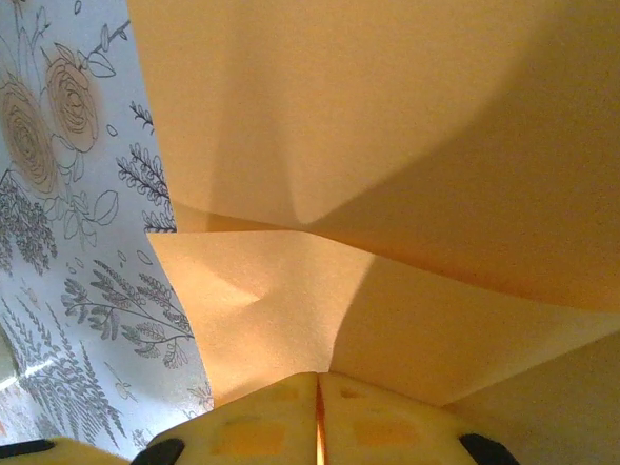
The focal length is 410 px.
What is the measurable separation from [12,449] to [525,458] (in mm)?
125

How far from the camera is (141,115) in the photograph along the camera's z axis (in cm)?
10.0

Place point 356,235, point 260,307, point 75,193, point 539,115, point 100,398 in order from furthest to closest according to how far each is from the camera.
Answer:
point 100,398
point 75,193
point 260,307
point 356,235
point 539,115

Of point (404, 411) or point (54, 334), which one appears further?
point (54, 334)

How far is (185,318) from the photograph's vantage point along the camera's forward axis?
119 millimetres

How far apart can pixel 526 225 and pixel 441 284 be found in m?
0.017

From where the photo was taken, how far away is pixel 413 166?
0.063 m

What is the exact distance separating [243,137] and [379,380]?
56 mm

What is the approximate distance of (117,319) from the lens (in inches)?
5.85

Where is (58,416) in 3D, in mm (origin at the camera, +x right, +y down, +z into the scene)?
(-155, 113, 252)

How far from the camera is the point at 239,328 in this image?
10.4 cm

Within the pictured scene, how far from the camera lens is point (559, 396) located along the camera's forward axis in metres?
0.062

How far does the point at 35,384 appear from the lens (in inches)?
10.26

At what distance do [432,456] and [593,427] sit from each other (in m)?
0.025

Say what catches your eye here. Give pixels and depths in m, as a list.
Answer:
- paper [418, 141]: 0.061 m

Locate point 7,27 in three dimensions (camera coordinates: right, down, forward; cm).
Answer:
(-9.3, -6.3, 12.7)

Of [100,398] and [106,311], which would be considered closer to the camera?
[106,311]

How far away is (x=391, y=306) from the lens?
74 mm
